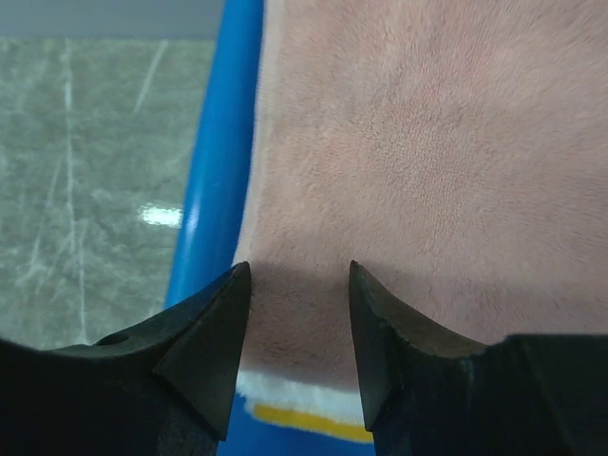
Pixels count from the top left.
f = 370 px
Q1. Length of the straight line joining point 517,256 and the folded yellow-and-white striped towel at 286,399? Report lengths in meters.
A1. Approximately 0.118 metres.

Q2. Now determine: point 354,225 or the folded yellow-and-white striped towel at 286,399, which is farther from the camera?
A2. The folded yellow-and-white striped towel at 286,399.

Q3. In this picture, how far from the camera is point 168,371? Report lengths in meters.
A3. Approximately 0.066 metres.

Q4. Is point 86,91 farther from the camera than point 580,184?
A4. Yes.

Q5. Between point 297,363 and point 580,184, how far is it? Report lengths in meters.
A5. Approximately 0.127 metres.

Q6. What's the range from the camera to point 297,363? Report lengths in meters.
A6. Approximately 0.154 metres.

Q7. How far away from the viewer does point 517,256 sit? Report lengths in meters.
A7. Approximately 0.139 metres.

